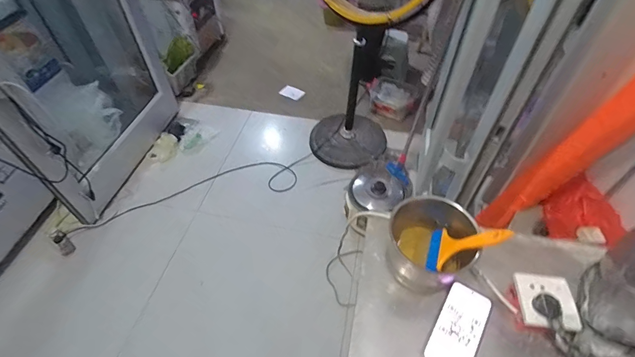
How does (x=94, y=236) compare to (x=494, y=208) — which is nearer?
(x=494, y=208)

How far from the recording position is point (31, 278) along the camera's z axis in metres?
1.520

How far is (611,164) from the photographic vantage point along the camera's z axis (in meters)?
1.069

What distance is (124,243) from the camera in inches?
67.25

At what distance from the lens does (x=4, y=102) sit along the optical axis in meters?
1.167

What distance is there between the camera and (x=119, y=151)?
1.746 m

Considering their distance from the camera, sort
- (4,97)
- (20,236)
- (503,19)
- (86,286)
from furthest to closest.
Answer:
(86,286)
(20,236)
(4,97)
(503,19)

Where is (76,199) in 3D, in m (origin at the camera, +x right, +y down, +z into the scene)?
(-1.105, 0.096, 1.565)

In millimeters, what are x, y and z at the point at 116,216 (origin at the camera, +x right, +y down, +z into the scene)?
(-1001, 189, 1699)

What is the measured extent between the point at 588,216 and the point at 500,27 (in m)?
0.842

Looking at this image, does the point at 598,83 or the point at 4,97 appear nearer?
the point at 598,83

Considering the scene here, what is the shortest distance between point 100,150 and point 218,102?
87.9 centimetres

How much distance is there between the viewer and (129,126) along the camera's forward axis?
1.771m

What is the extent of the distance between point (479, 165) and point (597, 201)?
2.108 feet

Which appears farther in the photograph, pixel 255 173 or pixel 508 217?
pixel 255 173

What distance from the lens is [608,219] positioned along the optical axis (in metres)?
1.107

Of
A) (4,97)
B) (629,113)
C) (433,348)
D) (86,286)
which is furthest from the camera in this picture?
(86,286)

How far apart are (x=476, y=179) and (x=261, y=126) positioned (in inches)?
56.39

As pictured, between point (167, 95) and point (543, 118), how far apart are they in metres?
1.941

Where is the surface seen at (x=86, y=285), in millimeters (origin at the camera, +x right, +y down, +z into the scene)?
(-1137, 527, 1675)

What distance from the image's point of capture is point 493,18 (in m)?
0.645

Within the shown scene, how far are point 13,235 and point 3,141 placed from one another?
45.3 centimetres

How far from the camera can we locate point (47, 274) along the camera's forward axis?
156.5cm
